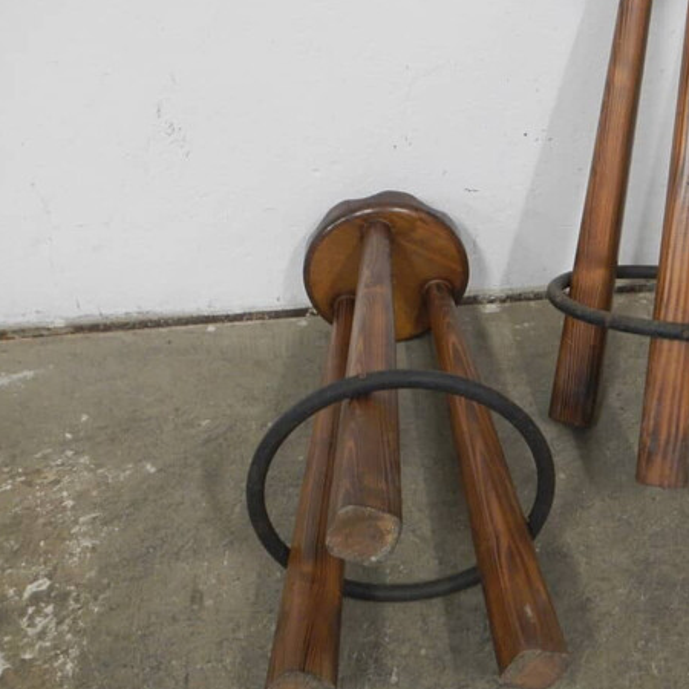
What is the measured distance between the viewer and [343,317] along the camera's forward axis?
1.60 meters

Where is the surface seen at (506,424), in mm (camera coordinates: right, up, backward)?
(298, -148, -1524)

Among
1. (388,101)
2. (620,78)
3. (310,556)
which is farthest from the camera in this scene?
(388,101)

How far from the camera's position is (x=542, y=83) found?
1.57 metres

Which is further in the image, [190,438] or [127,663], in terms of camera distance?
[190,438]

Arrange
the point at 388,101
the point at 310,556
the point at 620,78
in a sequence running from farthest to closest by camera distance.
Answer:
the point at 388,101, the point at 620,78, the point at 310,556

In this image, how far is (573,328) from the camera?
4.85ft

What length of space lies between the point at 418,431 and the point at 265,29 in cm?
80

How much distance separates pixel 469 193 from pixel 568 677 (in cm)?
96

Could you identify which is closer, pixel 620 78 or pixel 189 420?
pixel 620 78

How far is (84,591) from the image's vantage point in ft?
4.39

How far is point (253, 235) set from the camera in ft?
5.88

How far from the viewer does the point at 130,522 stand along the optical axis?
1439 mm

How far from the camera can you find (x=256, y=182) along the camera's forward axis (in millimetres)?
1723

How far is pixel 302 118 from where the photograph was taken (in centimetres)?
164

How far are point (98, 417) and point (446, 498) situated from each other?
70cm

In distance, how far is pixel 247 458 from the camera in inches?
60.4

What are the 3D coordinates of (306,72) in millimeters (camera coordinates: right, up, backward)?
(-72, 521, -1587)

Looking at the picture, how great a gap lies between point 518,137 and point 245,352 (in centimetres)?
72

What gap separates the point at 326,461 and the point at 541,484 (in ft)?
1.10

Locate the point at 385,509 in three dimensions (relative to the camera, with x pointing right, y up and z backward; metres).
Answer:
(0.04, -0.17, -0.90)

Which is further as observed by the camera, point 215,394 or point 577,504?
point 215,394

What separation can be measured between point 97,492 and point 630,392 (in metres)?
0.98
